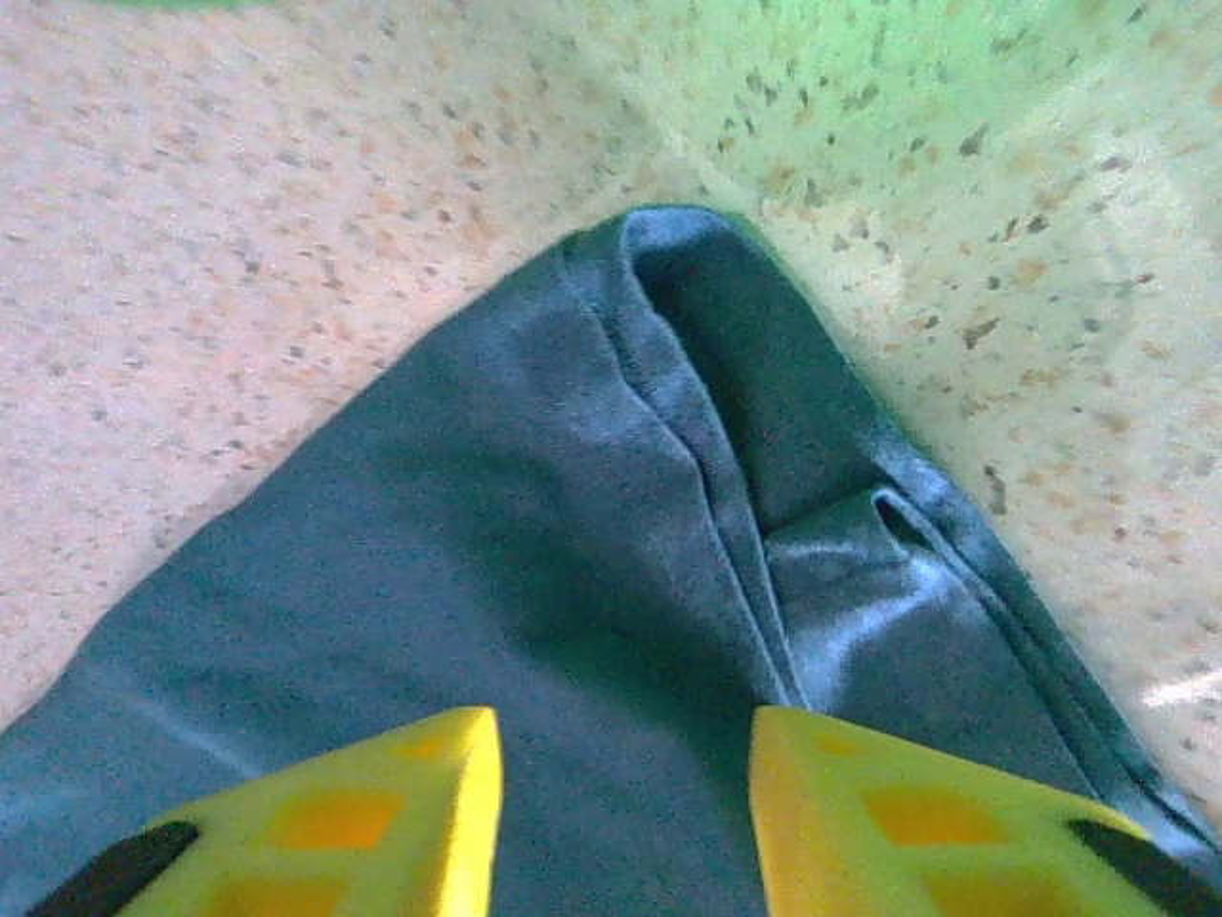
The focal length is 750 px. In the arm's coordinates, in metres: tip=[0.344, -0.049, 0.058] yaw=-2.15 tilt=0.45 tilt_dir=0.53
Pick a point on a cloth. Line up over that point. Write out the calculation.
Cloth: at (573, 535)
Spot straight below the gripper: (711, 616)
Gap right in the picture ≈ -0.027 m
Gap up in the picture ≈ 0.010 m
Picture right, in the arm's axes = (cos(yaw), sin(yaw)) = (cos(-2.15), sin(-2.15)) = (-0.547, -0.837)
Picture up, in the arm's axes = (-sin(yaw), cos(yaw)) = (0.837, -0.547)
Move = gap right * picture right + gap up * picture up = -0.027 * (-0.547, -0.837) + 0.010 * (0.837, -0.547) = (0.023, 0.017) m
Target = tip + move = (0.344, -0.049) + (0.023, 0.017) = (0.367, -0.032) m
Length of the move = sqrt(0.023^2 + 0.017^2) = 0.029 m
Lined up before the move (within 0.02 m)? 0.029 >= 0.02, so no
